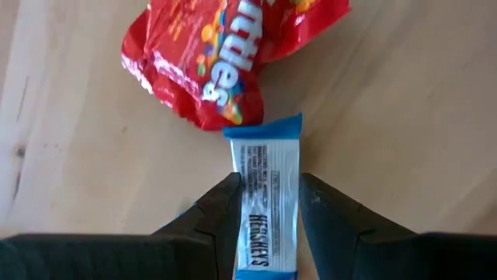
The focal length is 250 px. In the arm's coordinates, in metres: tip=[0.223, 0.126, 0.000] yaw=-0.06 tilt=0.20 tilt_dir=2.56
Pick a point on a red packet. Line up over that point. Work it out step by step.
Red packet: at (200, 43)
Going straight down, the gripper lands at: (273, 186)
Gap right in the image: about -0.029 m
Gap up in the image: about 0.058 m
Image right, in the arm's axes = (cos(yaw), sin(yaw)) = (cos(-0.06), sin(-0.06)) = (0.998, -0.060)
Image up, in the arm's axes = (-sin(yaw), cos(yaw)) = (0.060, 0.998)
Move = gap right * image right + gap up * image up = -0.029 * (0.998, -0.060) + 0.058 * (0.060, 0.998) = (-0.025, 0.060) m
Target = tip + move = (0.223, 0.126) + (-0.025, 0.060) = (0.198, 0.186) m
Distance to move = sqrt((-0.025)^2 + 0.060^2) = 0.065 m
Lined up before moving (within 0.02 m)? 0.065 >= 0.02, so no
